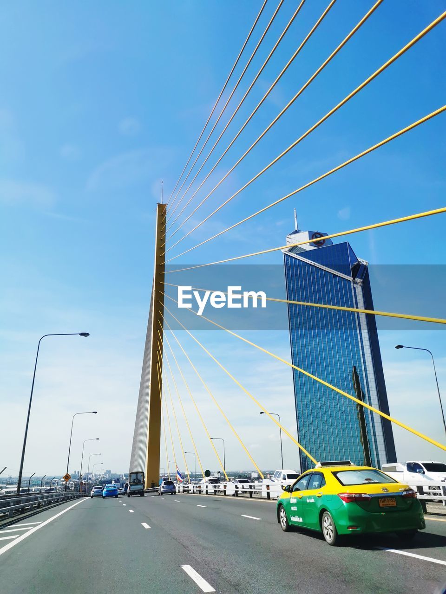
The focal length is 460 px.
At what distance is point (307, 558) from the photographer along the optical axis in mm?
6965

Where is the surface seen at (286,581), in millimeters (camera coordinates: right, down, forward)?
(785, 3499, 5609)

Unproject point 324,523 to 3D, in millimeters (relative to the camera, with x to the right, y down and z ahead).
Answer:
(1809, 4026, 8094)

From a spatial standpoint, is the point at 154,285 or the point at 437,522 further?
the point at 154,285

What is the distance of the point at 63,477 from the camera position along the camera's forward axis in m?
52.7

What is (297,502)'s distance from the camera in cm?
931

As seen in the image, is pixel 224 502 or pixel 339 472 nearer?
pixel 339 472

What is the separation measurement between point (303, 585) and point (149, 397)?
31439 millimetres

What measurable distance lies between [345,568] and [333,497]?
64.9 inches

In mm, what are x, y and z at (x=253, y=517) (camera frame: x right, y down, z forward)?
(896, 6506, 13438)

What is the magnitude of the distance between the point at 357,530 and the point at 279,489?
14.5 m

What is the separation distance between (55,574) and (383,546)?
17.0 ft

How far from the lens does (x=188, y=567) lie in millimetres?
6594

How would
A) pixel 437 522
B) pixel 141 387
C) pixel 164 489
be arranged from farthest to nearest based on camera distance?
pixel 141 387, pixel 164 489, pixel 437 522

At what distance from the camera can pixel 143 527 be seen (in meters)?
12.2

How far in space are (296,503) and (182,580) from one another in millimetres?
4120

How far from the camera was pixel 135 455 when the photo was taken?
53.8m

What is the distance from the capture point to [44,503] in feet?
97.1

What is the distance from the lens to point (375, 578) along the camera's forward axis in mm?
5477

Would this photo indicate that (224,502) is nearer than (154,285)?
Yes

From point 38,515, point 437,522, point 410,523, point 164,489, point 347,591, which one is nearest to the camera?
point 347,591

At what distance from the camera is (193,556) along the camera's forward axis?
7.48 metres

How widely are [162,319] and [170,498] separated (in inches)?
476
